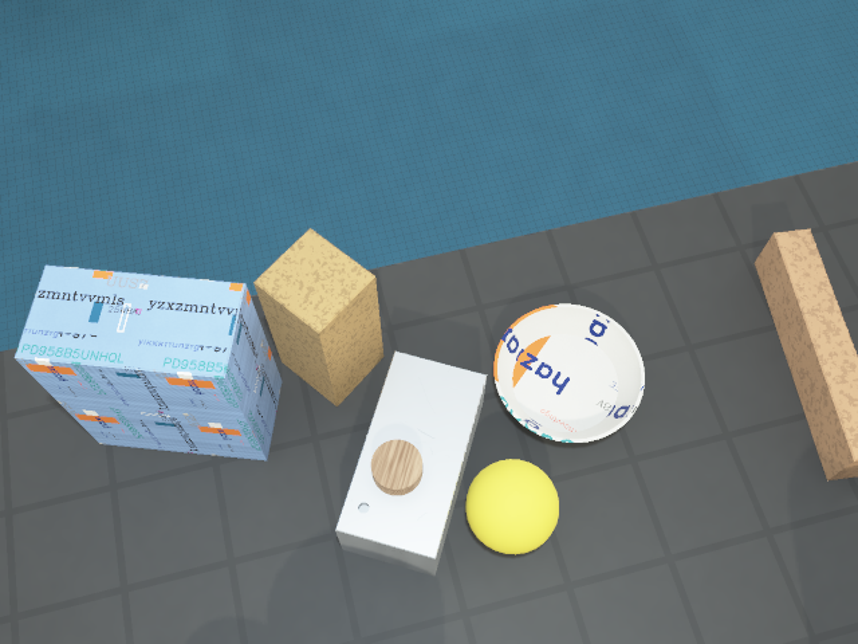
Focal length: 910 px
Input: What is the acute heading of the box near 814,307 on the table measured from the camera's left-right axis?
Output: 82°.
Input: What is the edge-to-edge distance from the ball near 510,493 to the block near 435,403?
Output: 0.6 cm.
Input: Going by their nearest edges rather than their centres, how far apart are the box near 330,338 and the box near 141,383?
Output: 0.8 cm.
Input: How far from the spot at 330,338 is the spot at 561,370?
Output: 13.8 cm.
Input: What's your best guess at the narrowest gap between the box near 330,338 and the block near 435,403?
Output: 1.5 cm.
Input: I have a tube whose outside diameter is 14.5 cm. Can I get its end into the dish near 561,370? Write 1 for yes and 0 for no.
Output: 0
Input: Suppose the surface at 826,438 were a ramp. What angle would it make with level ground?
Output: 90°.
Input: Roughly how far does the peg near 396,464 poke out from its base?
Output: 1.1 cm.
